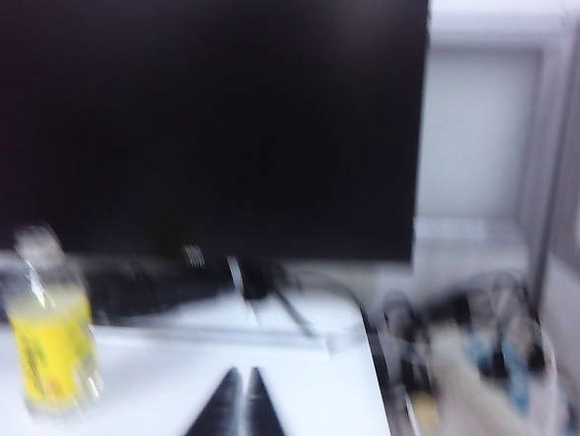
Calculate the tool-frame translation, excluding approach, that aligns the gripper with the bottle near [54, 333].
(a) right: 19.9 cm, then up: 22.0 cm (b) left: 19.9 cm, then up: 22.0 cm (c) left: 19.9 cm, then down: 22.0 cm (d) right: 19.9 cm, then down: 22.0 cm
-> c
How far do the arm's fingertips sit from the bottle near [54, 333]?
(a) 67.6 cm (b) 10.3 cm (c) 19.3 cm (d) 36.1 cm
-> d
